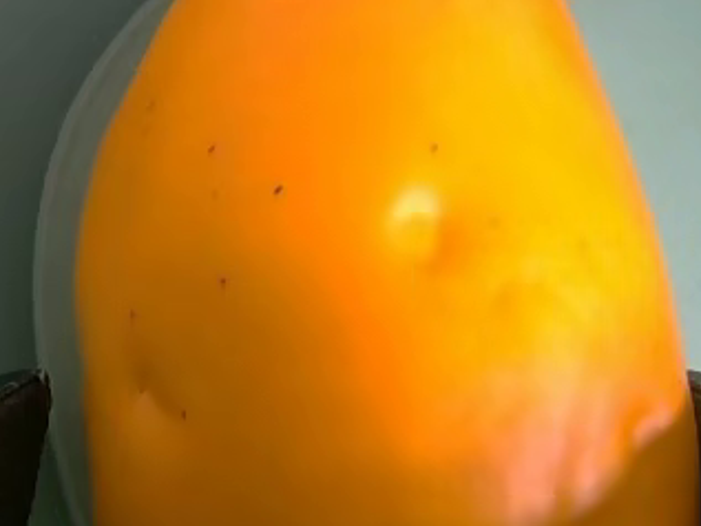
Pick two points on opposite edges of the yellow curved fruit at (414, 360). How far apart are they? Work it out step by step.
True span ~ 5.3 cm
Endpoints: (83, 382), (679, 344)
Apparent span = sqrt((679 - 83)**2 + (382 - 344)**2) = 597 px
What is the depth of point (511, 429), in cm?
6.5
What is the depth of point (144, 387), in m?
0.071
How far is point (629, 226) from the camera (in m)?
0.076
